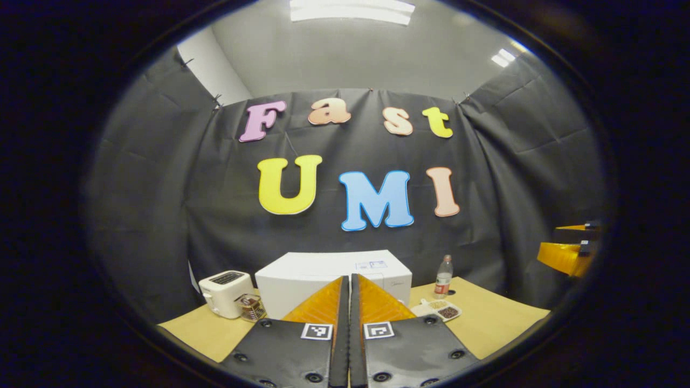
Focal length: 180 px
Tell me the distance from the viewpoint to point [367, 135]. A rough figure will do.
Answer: 91 cm
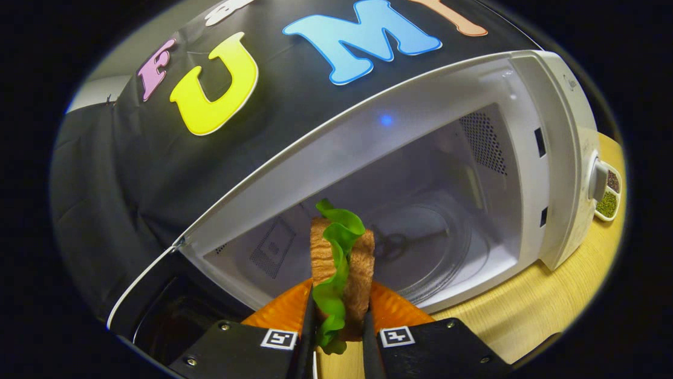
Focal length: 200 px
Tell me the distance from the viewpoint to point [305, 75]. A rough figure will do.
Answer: 37 cm
